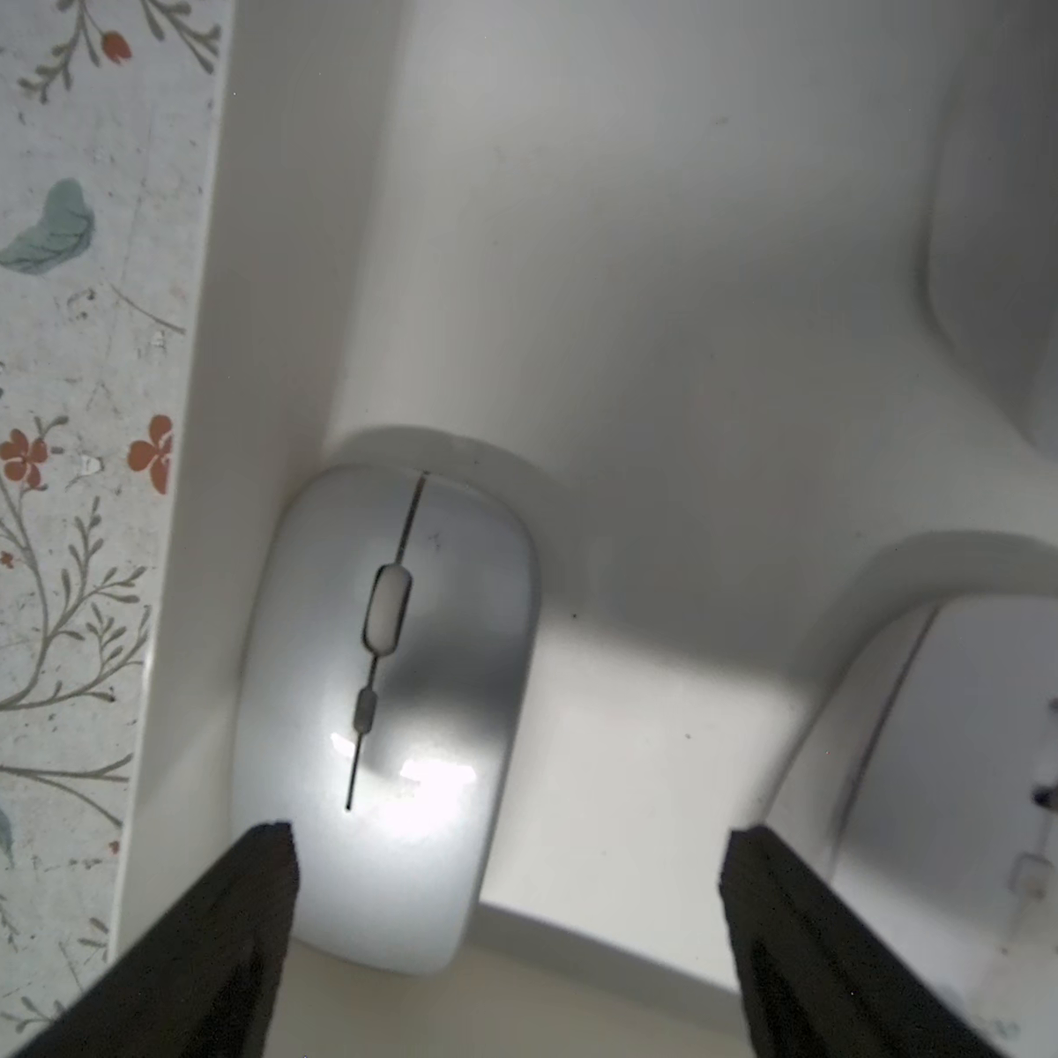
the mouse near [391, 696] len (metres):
0.100
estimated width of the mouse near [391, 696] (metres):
0.056
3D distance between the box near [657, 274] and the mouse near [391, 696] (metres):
0.090
